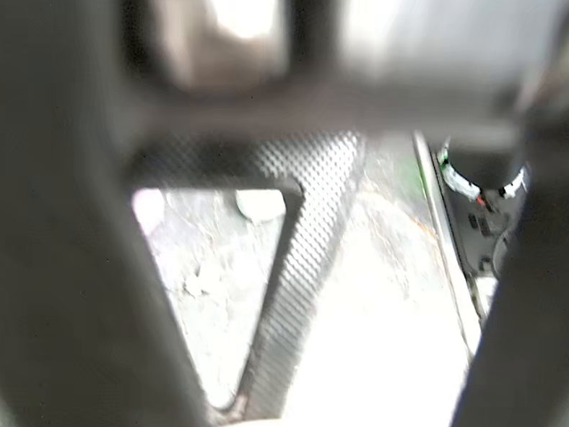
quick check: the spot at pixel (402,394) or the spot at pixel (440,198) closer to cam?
spot at pixel (402,394)

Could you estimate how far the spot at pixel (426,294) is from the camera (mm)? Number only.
383

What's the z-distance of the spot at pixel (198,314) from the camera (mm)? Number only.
358

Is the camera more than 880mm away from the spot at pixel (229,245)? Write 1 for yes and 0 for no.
0

